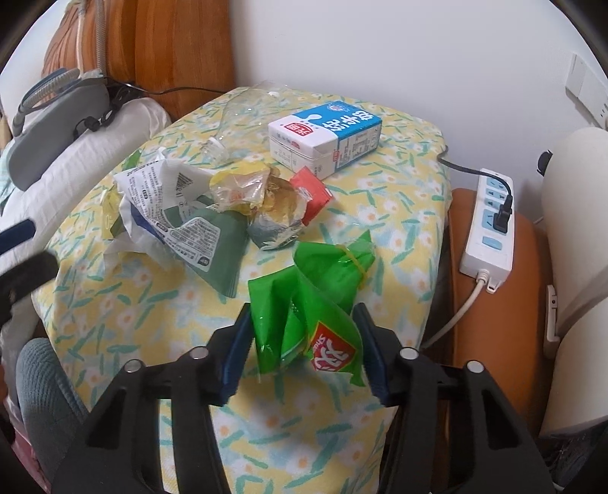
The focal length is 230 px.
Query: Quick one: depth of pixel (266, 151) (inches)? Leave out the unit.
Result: 9.3
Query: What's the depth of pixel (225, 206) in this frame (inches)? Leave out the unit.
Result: 5.8
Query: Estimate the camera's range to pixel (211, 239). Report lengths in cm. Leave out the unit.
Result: 13.8
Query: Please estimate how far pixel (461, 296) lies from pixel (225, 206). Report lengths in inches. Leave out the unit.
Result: 9.4
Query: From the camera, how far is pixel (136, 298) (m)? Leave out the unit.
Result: 0.140
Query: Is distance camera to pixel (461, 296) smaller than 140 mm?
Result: No
